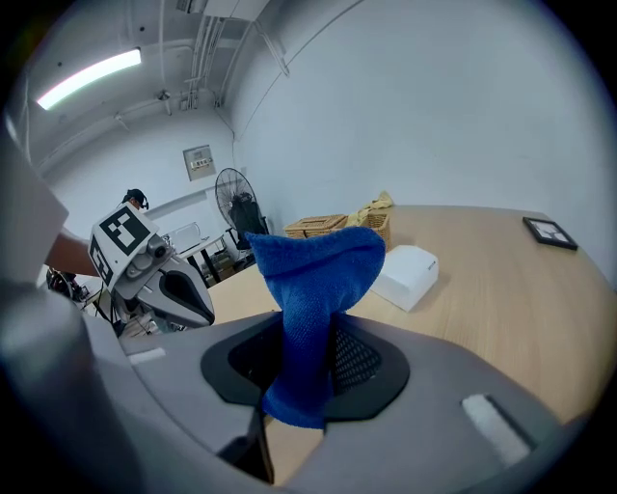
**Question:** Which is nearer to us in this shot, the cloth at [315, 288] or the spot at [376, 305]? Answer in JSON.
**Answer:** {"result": "cloth at [315, 288]"}

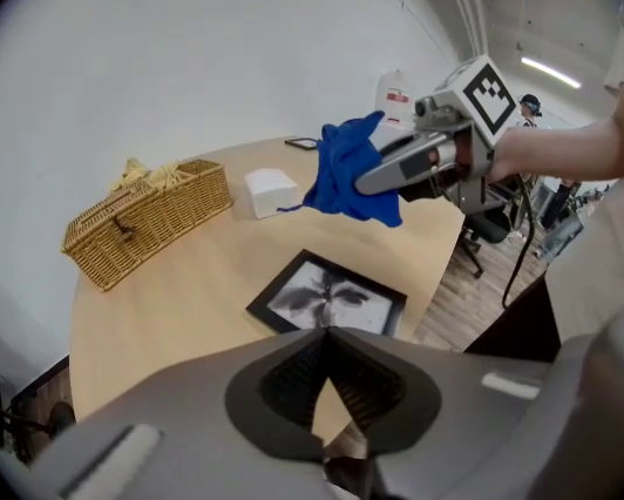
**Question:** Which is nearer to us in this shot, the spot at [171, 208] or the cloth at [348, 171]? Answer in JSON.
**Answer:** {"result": "cloth at [348, 171]"}

